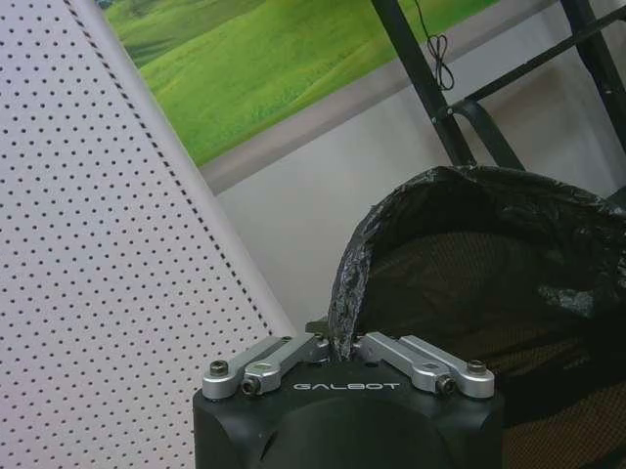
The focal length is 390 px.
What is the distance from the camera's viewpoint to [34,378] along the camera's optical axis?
0.471m

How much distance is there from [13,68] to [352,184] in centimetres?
78.5

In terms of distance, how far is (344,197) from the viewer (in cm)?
108.1

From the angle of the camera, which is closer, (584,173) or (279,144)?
(279,144)

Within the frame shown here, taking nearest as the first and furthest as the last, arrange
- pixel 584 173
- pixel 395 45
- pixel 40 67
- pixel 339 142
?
pixel 40 67
pixel 395 45
pixel 339 142
pixel 584 173

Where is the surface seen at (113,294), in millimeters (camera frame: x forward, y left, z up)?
(484, 254, -68)

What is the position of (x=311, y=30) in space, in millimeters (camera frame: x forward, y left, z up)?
(1031, 9, 567)

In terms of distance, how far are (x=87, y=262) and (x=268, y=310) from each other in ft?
0.780

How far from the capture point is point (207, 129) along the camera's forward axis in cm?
100.2

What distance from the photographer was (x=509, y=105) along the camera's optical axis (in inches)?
45.41

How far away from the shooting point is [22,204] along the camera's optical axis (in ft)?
1.500

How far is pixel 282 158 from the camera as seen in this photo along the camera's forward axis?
104.2 centimetres

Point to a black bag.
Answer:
(490, 264)

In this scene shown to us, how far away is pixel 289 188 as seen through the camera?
3.447ft

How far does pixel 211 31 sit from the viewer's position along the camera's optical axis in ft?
3.236

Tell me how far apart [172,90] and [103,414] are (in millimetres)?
787

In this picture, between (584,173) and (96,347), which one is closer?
(96,347)

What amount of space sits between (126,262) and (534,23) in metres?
1.315
